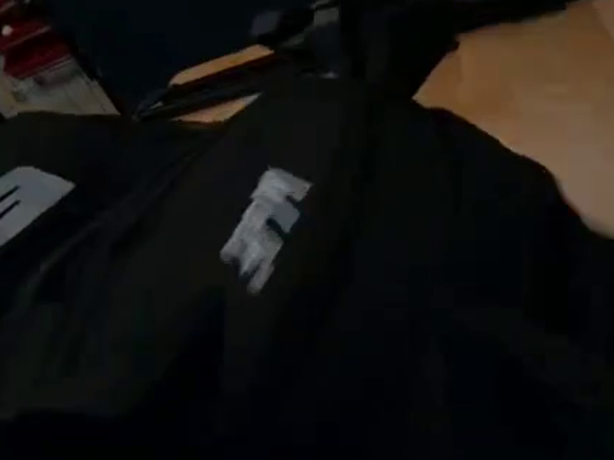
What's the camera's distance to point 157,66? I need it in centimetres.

141.0 cm

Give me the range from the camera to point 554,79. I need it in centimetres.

44.6 cm

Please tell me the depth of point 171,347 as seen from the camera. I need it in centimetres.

7.5 cm

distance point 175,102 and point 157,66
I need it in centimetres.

78.3 cm

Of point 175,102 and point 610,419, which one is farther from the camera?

Point 175,102

